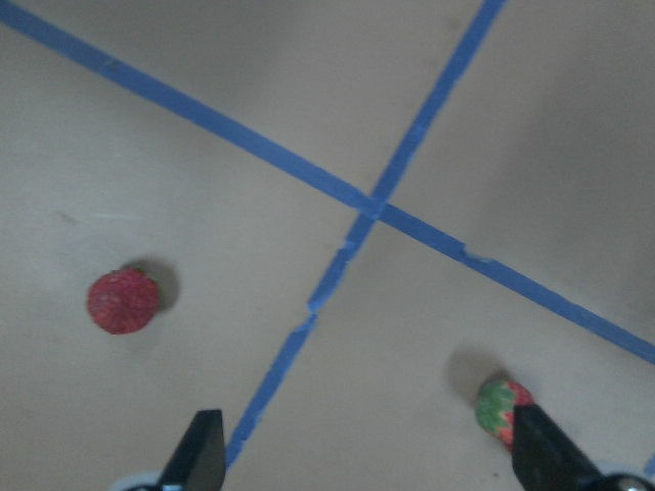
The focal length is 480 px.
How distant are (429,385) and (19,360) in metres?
0.215

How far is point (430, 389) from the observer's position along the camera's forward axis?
0.266 m

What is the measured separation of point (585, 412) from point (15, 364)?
0.315 metres

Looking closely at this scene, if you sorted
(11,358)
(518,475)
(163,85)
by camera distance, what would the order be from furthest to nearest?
(11,358)
(163,85)
(518,475)

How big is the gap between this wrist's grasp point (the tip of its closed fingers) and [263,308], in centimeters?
9.9

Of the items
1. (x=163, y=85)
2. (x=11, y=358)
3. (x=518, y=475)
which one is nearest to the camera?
(x=518, y=475)

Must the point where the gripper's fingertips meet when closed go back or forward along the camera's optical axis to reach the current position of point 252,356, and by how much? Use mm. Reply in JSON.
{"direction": "forward", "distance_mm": 90}

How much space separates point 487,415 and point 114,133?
231 mm

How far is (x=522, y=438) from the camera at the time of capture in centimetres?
13.8

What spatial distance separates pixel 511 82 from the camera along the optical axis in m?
0.227

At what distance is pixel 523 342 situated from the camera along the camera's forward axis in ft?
0.864

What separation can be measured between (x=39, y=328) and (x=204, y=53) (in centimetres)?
15.8

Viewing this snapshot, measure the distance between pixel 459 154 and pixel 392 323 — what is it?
93 mm

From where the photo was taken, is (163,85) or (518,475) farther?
(163,85)

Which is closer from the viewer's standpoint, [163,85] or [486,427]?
[163,85]

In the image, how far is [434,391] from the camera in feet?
0.874

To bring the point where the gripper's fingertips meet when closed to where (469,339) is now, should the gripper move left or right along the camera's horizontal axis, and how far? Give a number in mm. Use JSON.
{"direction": "right", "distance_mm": 64}

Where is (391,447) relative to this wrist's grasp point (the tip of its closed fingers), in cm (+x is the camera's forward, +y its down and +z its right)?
(11.3, 5.8, 2.4)

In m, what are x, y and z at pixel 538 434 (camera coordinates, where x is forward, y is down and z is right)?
(0.127, 0.050, 0.056)

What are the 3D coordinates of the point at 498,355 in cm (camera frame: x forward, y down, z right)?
(26.4, 6.0, 9.4)

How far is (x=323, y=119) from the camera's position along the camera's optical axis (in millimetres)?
223

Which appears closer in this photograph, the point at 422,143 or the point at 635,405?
the point at 422,143

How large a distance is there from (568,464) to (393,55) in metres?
0.178

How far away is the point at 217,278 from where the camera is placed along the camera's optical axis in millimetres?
238

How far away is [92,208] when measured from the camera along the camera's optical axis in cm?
22.4

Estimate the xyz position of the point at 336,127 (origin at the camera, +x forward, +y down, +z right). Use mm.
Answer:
(225, -57, 3)

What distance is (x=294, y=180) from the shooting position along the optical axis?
0.752 ft
